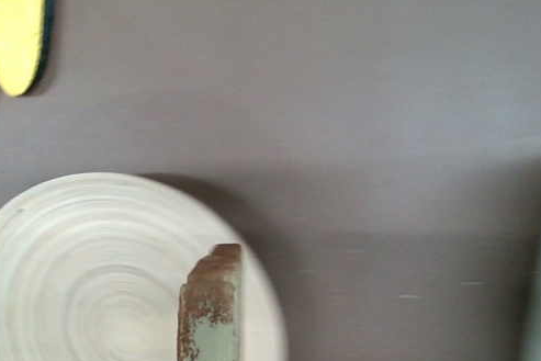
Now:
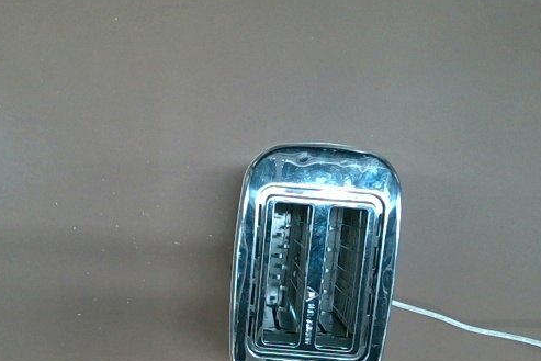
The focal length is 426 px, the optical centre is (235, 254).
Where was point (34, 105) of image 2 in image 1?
[166, 84]
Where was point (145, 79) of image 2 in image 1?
[355, 13]
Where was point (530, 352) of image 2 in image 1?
out of view
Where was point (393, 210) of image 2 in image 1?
out of view
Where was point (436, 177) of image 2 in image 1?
out of view
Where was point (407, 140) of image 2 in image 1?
out of view
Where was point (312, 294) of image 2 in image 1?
out of view
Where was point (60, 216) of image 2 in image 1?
hidden
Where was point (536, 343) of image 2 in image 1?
out of view
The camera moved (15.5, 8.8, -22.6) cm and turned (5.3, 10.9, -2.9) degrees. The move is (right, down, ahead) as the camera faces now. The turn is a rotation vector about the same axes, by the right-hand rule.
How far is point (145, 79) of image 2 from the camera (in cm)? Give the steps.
In image 1: (355, 13)
Lens distortion: small
With the camera's turn undone = (355, 13) rotated by (-5.3, -10.9, 2.9) degrees = (278, 74)
Shift in x = 278 − 145 = 133 px
Pixels from centre = 278 − 235 = 43 px
Depth = (focal length × move right − pixels from centre × move ahead) / shift = (426 × 15.5 − 43 × (-22.6)) / 133 = (6603 − (-971.8)) / 133 = 7574.8 / 133 = 57.0 cm
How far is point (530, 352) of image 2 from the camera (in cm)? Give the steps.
In image 1: out of view, so can't triangulate
Estimated depth ≈ 58.5 cm
